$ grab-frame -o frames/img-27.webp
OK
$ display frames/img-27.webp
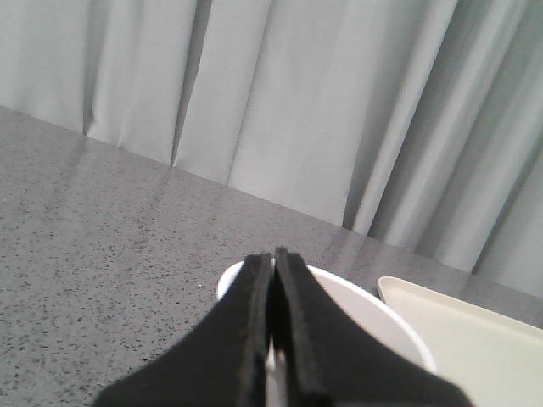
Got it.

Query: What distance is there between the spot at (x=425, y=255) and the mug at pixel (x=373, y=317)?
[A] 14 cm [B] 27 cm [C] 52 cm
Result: C
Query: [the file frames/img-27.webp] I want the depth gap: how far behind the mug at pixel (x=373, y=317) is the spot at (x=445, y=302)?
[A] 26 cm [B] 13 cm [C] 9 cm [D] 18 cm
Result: A
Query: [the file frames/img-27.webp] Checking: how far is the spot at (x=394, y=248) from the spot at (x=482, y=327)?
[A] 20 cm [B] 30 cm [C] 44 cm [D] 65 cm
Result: A
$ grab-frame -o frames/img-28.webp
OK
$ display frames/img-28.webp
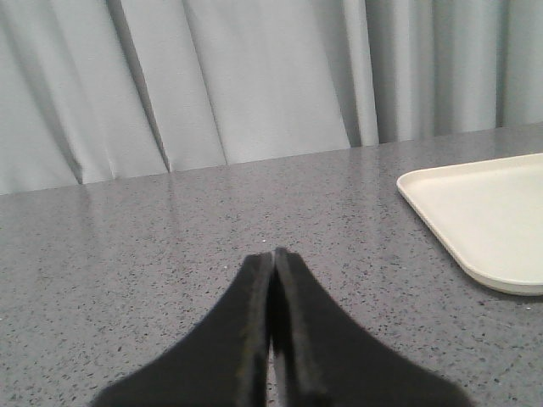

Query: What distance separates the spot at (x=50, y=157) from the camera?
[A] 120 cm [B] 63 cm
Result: B
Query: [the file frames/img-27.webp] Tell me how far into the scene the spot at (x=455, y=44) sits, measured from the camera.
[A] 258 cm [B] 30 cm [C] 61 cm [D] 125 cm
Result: C
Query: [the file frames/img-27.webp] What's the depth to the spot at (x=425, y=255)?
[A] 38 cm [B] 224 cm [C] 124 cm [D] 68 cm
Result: D
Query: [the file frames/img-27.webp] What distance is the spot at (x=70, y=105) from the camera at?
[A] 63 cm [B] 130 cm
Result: A
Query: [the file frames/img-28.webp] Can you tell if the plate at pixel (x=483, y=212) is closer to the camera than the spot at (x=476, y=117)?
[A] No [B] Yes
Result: B
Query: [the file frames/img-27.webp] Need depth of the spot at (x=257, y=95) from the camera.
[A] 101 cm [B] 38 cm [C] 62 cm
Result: C
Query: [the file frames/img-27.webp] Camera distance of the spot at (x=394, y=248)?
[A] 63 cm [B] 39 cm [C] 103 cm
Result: A
